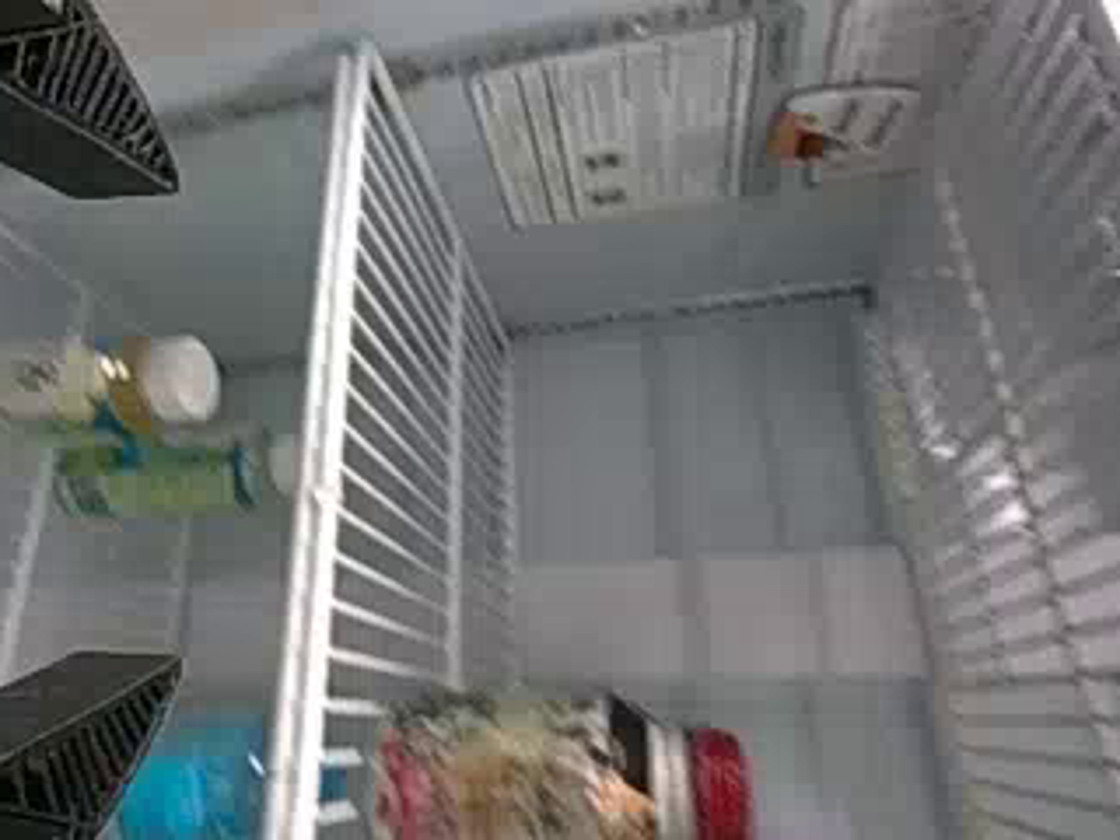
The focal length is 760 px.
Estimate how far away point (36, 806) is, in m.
0.123
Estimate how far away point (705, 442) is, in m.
0.593
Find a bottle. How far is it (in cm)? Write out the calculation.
Location: (64, 393)
Edges: (43, 346), (50, 440)
Apparent size = √((50 - 43)² + (440 - 346)²) = 94 px
True size ≈ 4.7 cm
Depth = focal length × true size / apparent size = 760 × 4.7 / 94 = 38.0 cm
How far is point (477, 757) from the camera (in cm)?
26.7
